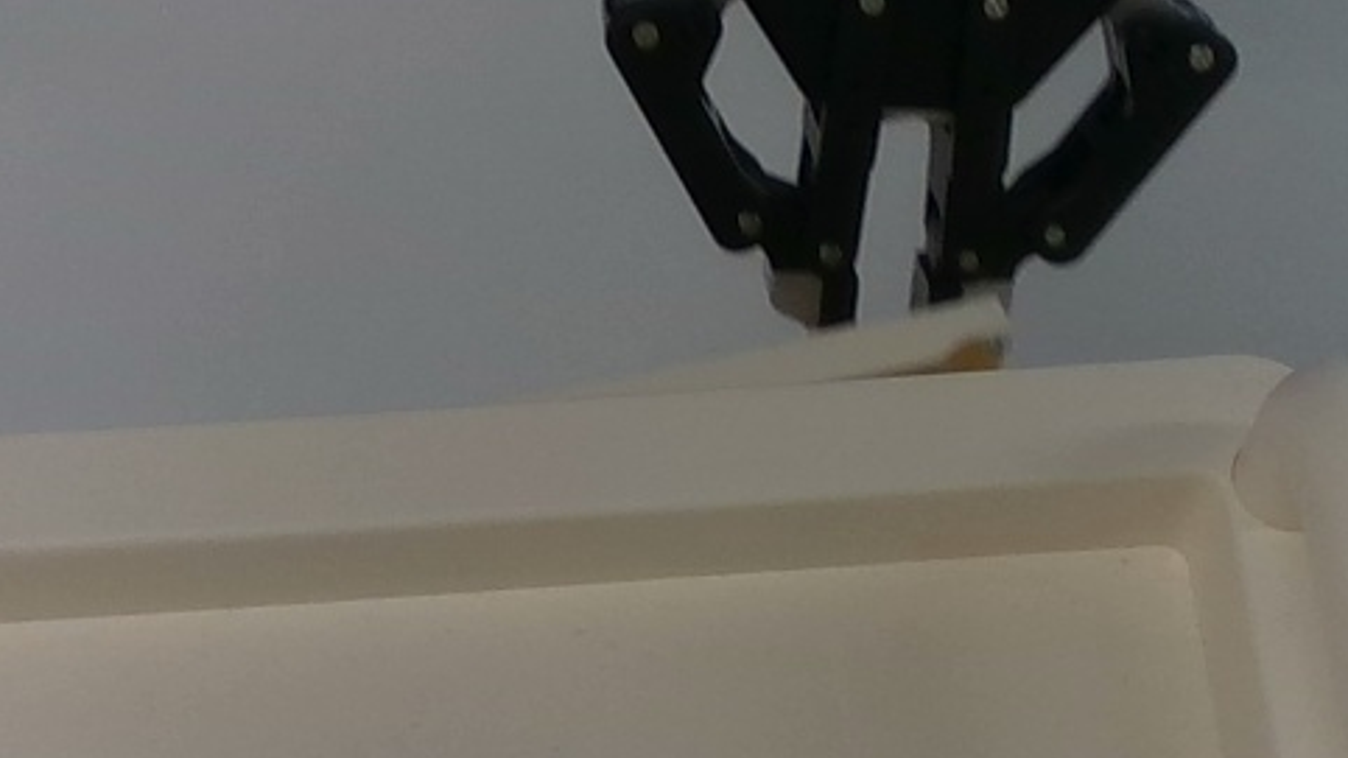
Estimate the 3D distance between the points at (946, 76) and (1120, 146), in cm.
4.0
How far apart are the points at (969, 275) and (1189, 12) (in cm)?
7.1
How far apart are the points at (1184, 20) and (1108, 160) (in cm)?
3.2
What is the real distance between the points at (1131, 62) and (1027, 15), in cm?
3.1
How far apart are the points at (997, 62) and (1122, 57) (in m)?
0.032
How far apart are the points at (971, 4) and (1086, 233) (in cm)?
6.0
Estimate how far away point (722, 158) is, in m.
0.517
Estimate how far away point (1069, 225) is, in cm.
52.8
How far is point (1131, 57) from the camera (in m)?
0.519
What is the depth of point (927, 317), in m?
0.542
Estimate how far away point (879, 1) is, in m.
0.495
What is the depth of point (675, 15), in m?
0.510
